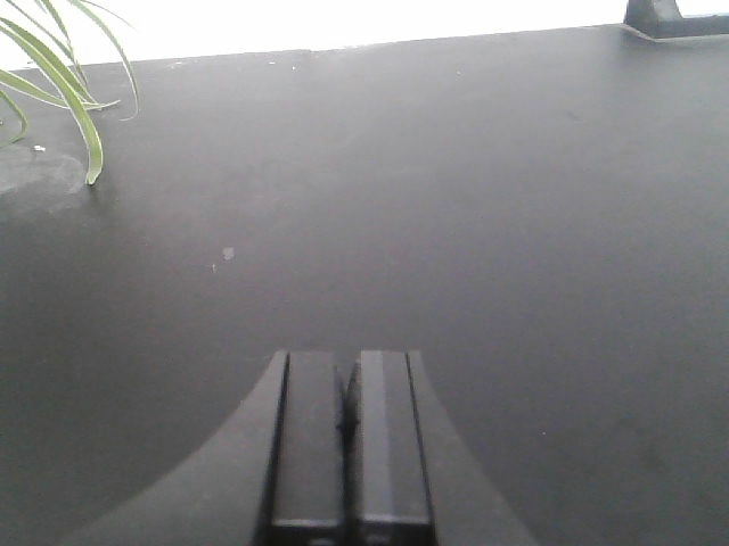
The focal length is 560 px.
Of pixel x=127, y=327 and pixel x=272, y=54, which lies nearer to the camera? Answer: pixel x=127, y=327
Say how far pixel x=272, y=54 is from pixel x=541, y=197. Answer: approximately 55.2 centimeters
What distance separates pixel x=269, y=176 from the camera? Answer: approximately 48.9 centimeters
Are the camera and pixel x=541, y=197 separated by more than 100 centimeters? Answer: no
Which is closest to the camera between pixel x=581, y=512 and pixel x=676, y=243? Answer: pixel x=581, y=512
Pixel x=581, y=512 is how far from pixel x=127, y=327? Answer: approximately 25.7 centimeters
